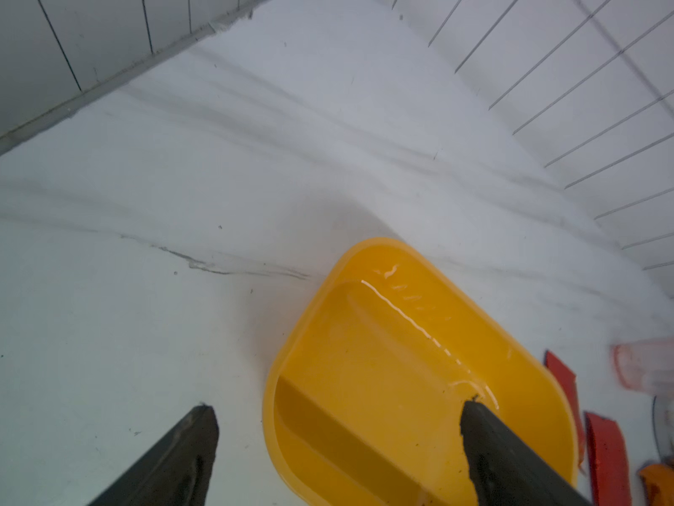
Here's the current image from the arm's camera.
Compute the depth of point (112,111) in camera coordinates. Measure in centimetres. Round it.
20 centimetres.
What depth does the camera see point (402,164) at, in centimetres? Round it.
33 centimetres.
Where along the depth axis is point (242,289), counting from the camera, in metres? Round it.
0.21 metres.
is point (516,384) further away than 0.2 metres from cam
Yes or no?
Yes.
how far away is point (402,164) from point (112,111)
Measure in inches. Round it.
11 inches.
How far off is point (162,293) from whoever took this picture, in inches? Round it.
7 inches.
